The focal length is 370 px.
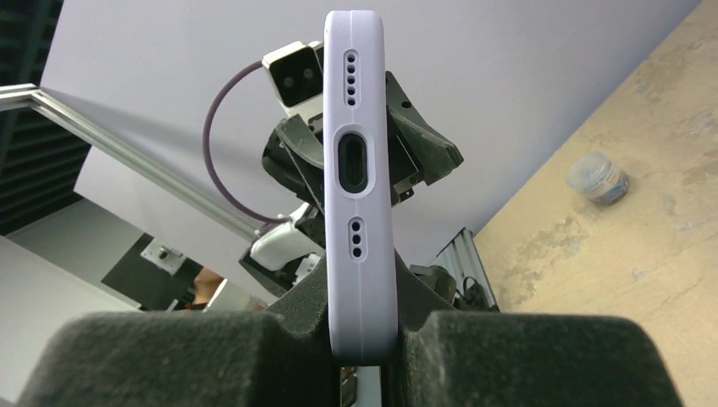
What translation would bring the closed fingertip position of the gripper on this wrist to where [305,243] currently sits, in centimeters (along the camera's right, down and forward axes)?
(-8.1, 3.2, 35.5)

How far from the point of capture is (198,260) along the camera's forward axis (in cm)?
112.9

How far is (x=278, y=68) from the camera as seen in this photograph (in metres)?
0.297

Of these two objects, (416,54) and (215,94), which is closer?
(416,54)

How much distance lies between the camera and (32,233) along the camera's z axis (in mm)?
2931

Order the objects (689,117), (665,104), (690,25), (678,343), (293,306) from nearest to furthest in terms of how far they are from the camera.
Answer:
(293,306), (678,343), (689,117), (665,104), (690,25)

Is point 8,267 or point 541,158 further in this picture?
point 8,267

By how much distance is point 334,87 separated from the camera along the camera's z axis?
0.078 meters

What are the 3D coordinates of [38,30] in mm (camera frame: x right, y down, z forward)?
(-1987, -1083, 2209)

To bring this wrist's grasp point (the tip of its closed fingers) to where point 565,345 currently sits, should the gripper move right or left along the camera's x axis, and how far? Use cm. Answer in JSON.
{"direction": "right", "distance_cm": 2.0}

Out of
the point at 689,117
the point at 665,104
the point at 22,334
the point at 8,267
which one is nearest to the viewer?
the point at 689,117

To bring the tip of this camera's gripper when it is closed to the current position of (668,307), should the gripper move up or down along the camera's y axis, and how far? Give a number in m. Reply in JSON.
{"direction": "down", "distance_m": 0.081}

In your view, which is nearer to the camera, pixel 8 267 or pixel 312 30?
pixel 312 30

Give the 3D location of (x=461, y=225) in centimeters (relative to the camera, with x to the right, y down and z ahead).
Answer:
(21.5, 3.5, 83.1)

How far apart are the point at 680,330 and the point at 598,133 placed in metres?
0.377

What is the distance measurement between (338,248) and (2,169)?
350.0cm

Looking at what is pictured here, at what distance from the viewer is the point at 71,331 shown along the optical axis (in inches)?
1.39

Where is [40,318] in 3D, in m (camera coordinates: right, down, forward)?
(-2.207, 0.736, 2.462)

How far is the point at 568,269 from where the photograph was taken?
500mm

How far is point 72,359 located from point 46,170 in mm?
3801

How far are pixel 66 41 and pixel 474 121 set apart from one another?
0.820 m

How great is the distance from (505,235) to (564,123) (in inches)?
9.78

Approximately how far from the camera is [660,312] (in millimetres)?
363

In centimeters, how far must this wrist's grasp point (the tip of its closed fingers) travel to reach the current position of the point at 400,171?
15.6

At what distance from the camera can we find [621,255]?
1.438ft

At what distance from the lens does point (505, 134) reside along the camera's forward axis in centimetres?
72.6

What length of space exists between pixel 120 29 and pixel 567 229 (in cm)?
87.2
